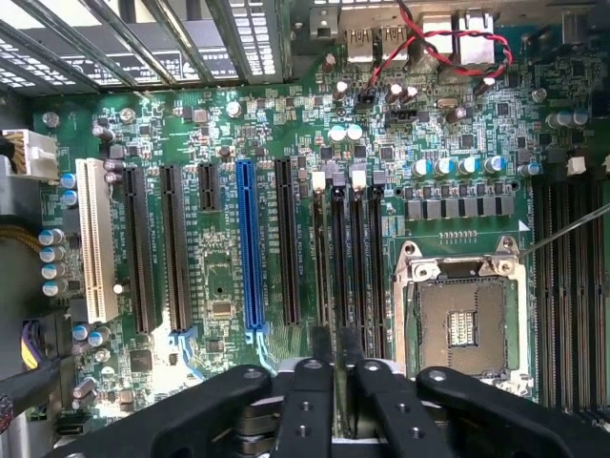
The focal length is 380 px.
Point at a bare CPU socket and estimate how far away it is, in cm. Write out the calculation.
Pixel: (461, 324)
Opposite edges: (420, 327), (503, 327)
Apparent size = 503 - 420 = 83 px
Physical size ≈ 4.8 cm
Distance = focal length · physical size / apparent size = 380 · 4.8 / 83 = 22.0 cm
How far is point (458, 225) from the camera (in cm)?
21.1
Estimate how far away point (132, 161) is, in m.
0.207
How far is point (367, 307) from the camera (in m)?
0.210
